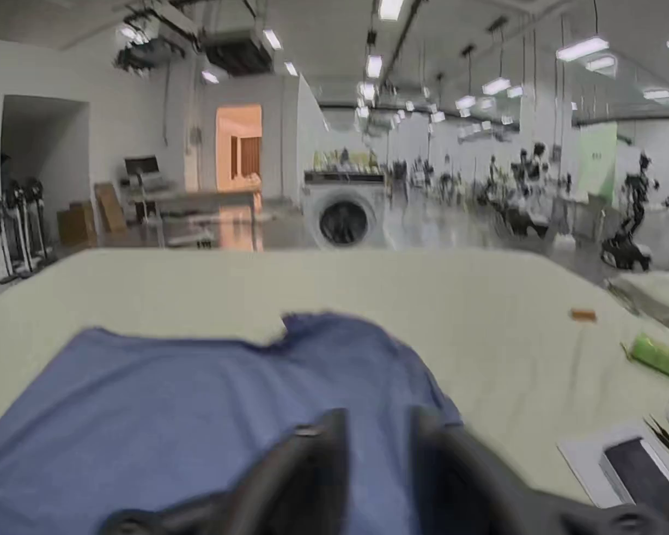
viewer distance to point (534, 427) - 30.1 cm
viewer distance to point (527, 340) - 49.3 cm
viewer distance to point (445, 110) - 789.6 cm
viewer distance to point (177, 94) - 569.1 cm
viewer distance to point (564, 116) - 529.3 cm
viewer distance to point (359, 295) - 72.0 cm
